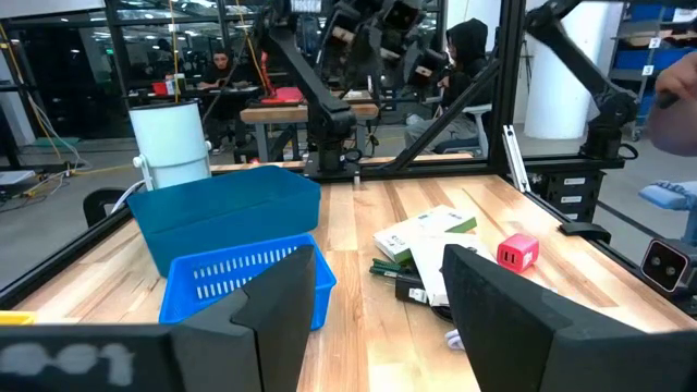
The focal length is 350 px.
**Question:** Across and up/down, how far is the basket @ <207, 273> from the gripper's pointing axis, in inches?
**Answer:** 6.7 left / 6.1 down

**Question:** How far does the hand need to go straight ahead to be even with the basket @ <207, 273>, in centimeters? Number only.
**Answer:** 24.2

